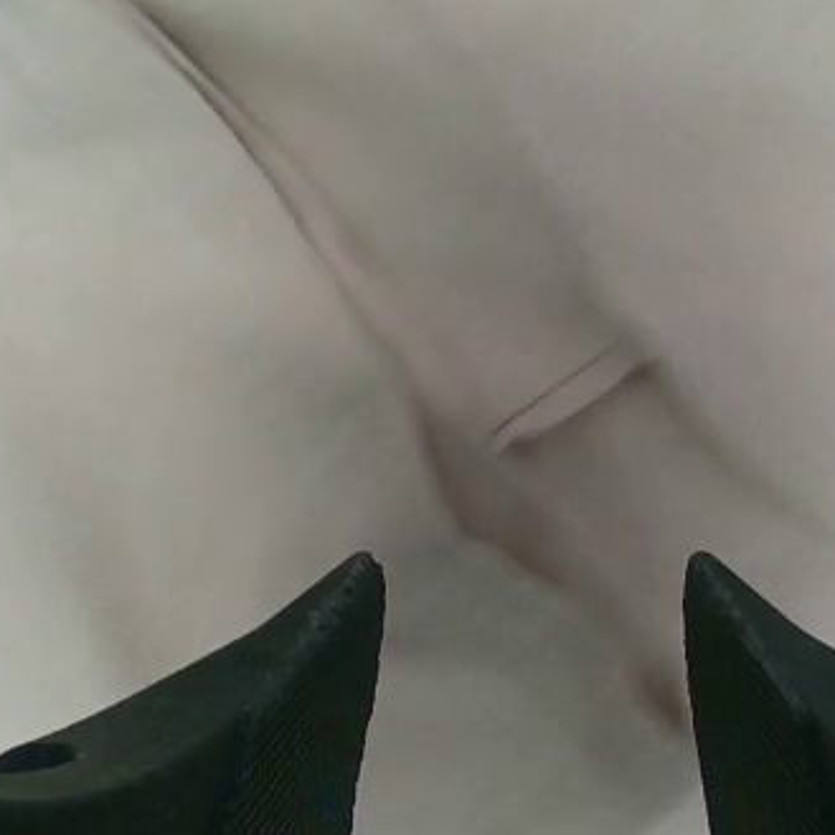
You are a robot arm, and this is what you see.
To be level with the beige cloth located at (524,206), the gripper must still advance 5.3 cm.
